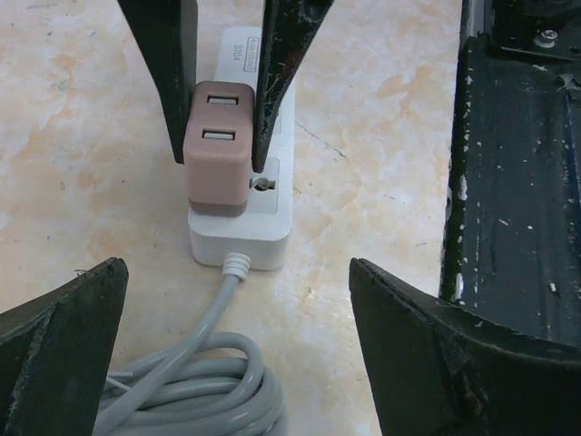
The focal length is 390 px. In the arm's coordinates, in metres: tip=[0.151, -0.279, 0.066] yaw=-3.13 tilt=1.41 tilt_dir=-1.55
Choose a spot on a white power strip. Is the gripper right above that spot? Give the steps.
White power strip: pixel (243, 232)
Going straight down, the gripper lands at: (243, 314)
Gap right in the image ≈ 0.002 m
Gap up in the image ≈ 0.026 m
Image right, in the arm's axes = (cos(yaw), sin(yaw)) = (cos(-3.13), sin(-3.13)) = (-1.000, -0.012)
Image up, in the arm's axes = (-sin(yaw), cos(yaw)) = (0.012, -1.000)
Move = gap right × image right + gap up × image up = 0.002 × (-1.000, -0.012) + 0.026 × (0.012, -1.000) = (-0.002, -0.026) m
Target = tip + move = (0.151, -0.279) + (-0.002, -0.026) = (0.149, -0.305) m
Distance to move = √((-0.002)² + (-0.026)²) = 0.026 m
Lined up (within 0.02 m)? 0.026 ≥ 0.02, so no
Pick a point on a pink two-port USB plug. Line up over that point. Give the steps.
Pink two-port USB plug: pixel (217, 149)
Going straight down, the gripper lands at: (243, 314)
Gap right in the image ≈ -0.005 m
Gap up in the image ≈ 0.036 m
Image right, in the arm's axes = (cos(yaw), sin(yaw)) = (cos(-3.13), sin(-3.13)) = (-1.000, -0.012)
Image up, in the arm's axes = (-sin(yaw), cos(yaw)) = (0.012, -1.000)
Move = gap right × image right + gap up × image up = -0.005 × (-1.000, -0.012) + 0.036 × (0.012, -1.000) = (0.005, -0.036) m
Target = tip + move = (0.151, -0.279) + (0.005, -0.036) = (0.156, -0.315) m
Distance to move = √(0.005² + (-0.036)²) = 0.036 m
Lined up already (within 0.02 m)? 0.036 ≥ 0.02, so no
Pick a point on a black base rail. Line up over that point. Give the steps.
Black base rail: pixel (535, 182)
Going straight down, the gripper lands at: (243, 314)
Gap right in the image ≈ 0.174 m
Gap up in the image ≈ 0.077 m
Image right, in the arm's axes = (cos(yaw), sin(yaw)) = (cos(-3.13), sin(-3.13)) = (-1.000, -0.012)
Image up, in the arm's axes = (-sin(yaw), cos(yaw)) = (0.012, -1.000)
Move = gap right × image right + gap up × image up = 0.174 × (-1.000, -0.012) + 0.077 × (0.012, -1.000) = (-0.173, -0.079) m
Target = tip + move = (0.151, -0.279) + (-0.173, -0.079) = (-0.022, -0.358) m
Distance to move = √((-0.173)² + (-0.079)²) = 0.190 m
Lined up already (within 0.02 m)? 0.190 ≥ 0.02, so no
